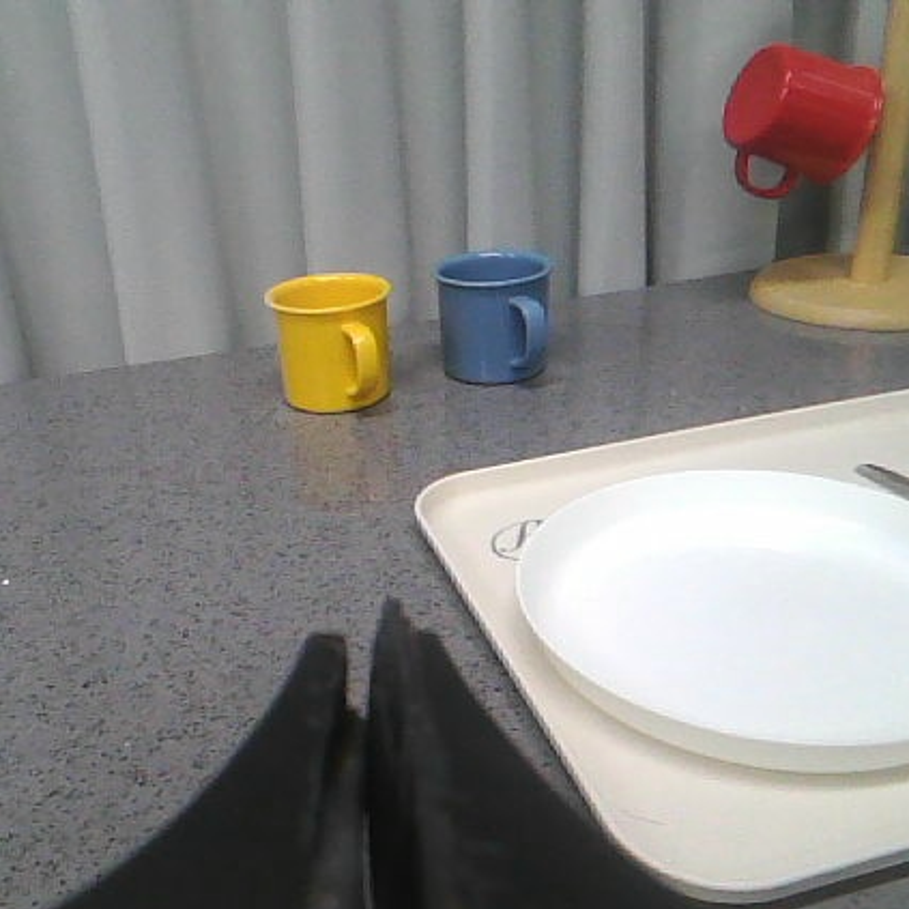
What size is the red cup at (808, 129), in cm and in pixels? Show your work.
Real span ≈ 8.9 cm
Opposite edges: (727, 107), (864, 145)
Span in pixels = √((864 - 727)² + (145 - 107)²) = 142 px
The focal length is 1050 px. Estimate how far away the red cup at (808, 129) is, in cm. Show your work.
Depth = focal length × real span / span in pixels = 1050 × 8.9 / 142 = 65.8 cm
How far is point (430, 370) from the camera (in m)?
0.696
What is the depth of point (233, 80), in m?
0.704
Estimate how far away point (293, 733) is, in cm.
9.6
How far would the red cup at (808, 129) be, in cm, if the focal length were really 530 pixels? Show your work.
Depth = focal length × real span / span in pixels = 530 × 8.9 / 142 = 33.2 cm
